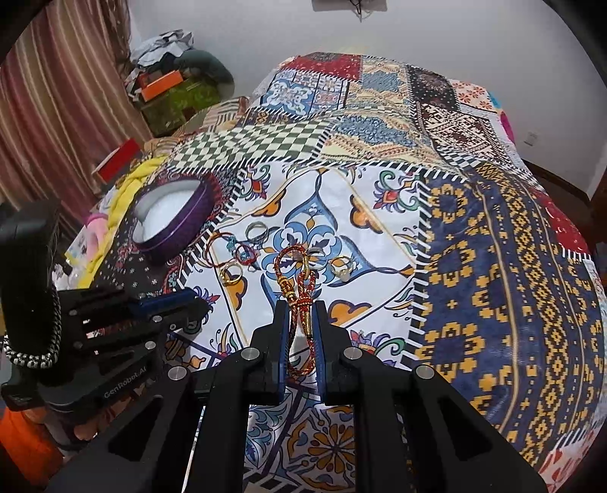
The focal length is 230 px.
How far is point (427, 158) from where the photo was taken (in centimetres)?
23.9

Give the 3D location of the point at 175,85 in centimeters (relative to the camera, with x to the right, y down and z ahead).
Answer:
(-76.7, -105.3, 106.8)

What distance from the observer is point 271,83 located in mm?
526

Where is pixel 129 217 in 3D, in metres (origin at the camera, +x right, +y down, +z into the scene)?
(-0.274, -0.055, 0.313)

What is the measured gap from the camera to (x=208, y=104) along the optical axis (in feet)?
4.533

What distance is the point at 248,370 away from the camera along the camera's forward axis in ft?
0.234

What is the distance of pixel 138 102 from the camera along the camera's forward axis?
1.126m

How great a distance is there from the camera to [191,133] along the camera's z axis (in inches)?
35.39

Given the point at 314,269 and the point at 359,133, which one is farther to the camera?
the point at 359,133

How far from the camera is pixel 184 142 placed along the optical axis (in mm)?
407

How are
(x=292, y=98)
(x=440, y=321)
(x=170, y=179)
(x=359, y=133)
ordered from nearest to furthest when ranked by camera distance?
(x=440, y=321) → (x=359, y=133) → (x=170, y=179) → (x=292, y=98)

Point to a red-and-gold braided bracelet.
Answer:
[298,280]

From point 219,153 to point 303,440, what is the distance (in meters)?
0.344

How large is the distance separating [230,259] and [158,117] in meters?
1.690

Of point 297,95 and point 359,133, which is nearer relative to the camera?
point 359,133

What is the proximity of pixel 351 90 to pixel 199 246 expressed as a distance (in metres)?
0.568

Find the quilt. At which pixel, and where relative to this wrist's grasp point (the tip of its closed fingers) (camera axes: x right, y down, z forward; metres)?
(493, 265), offset (0.130, -0.027, -0.015)

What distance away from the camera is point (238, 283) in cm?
19.0

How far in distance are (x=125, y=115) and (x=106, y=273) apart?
167.6 cm
